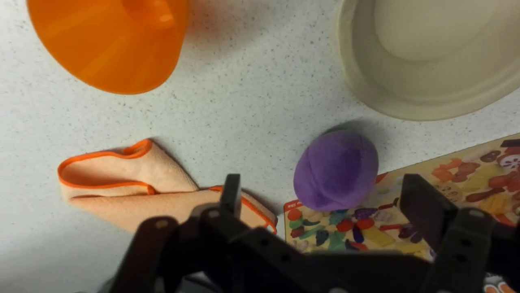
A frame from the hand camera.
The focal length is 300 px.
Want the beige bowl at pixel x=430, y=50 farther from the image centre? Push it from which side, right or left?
Left
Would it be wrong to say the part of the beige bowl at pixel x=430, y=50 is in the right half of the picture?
No
